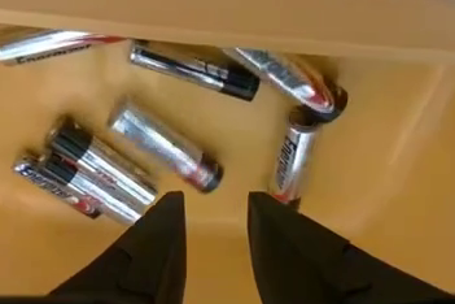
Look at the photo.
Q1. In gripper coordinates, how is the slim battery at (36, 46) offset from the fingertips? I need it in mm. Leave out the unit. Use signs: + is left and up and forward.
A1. [+55, +39, +38]

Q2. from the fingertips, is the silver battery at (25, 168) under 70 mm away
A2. No

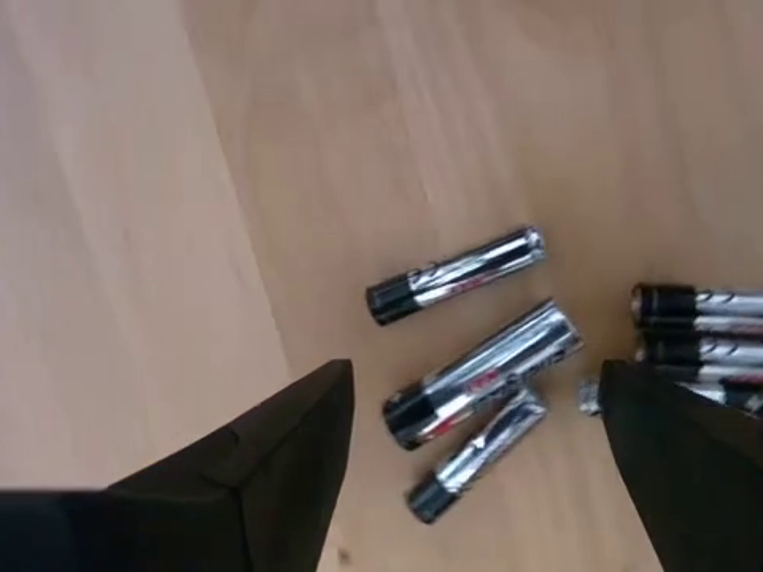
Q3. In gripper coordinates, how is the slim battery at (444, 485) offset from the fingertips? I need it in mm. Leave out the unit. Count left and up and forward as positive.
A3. [+10, -30, +3]

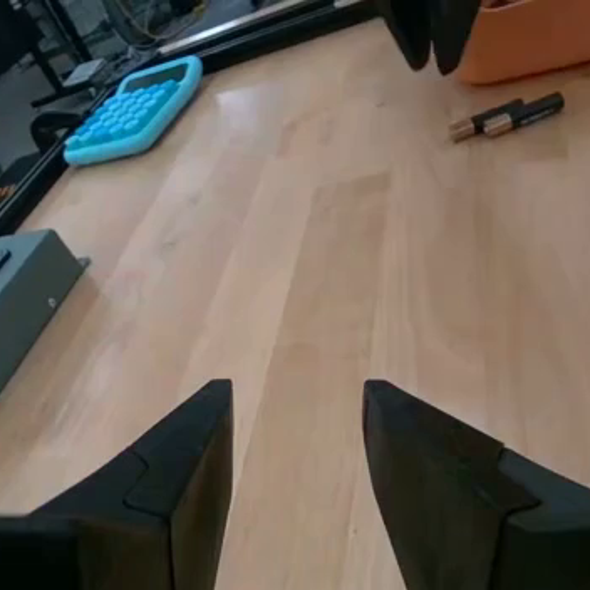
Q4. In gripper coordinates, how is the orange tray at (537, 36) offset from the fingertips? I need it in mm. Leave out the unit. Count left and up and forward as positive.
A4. [-153, +98, +259]

